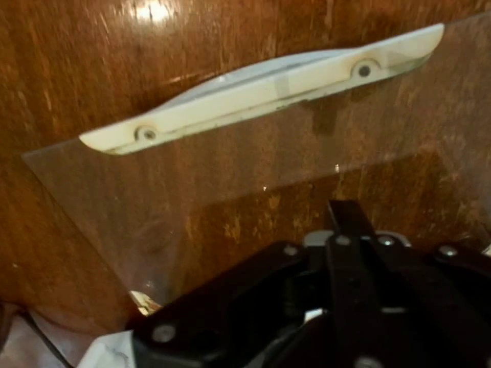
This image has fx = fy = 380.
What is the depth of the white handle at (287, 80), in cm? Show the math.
Actual size ≈ 19.3 cm
Edge pixels: (82, 141), (443, 35)
Apparent size = √((443 − 82)² + (141 − 35)²) = 376 px
Depth = focal length × actual size / apparent size = 380 × 19.3 / 376 = 19.5 cm
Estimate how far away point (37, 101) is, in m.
0.24
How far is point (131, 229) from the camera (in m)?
0.29
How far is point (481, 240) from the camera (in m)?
0.28
